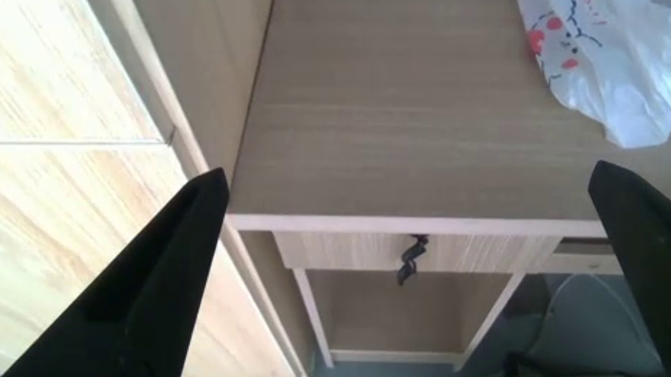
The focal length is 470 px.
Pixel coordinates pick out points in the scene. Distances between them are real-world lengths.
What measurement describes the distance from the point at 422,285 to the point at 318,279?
1.045 ft

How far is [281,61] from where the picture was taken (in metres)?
0.513

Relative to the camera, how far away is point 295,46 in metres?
0.527

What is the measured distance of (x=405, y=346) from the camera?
0.909 m

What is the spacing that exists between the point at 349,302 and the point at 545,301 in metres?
0.463

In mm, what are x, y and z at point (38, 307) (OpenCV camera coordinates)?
(-358, 144, 581)

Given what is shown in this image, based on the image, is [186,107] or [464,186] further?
[464,186]

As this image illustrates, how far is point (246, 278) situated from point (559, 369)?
805 mm

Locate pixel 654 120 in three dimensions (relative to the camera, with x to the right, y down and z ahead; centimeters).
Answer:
(28.5, -6.1, 40.3)

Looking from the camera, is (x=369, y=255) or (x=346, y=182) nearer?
(x=346, y=182)

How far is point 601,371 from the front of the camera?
965mm

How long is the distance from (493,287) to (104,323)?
0.658 meters

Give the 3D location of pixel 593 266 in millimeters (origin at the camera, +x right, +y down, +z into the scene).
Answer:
(287, 87, 502)

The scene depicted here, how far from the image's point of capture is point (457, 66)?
1.655 feet

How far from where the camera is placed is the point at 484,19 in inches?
21.60

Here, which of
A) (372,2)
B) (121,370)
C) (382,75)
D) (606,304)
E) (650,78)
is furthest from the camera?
(606,304)

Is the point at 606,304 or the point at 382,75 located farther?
the point at 606,304

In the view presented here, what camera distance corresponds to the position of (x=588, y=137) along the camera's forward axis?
1.453ft

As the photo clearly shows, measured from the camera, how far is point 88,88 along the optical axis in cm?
26.3

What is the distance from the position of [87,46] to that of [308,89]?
269mm

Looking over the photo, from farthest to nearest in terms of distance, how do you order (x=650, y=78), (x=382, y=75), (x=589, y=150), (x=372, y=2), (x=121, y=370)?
(x=372, y=2) → (x=382, y=75) → (x=589, y=150) → (x=650, y=78) → (x=121, y=370)

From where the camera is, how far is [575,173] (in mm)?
420
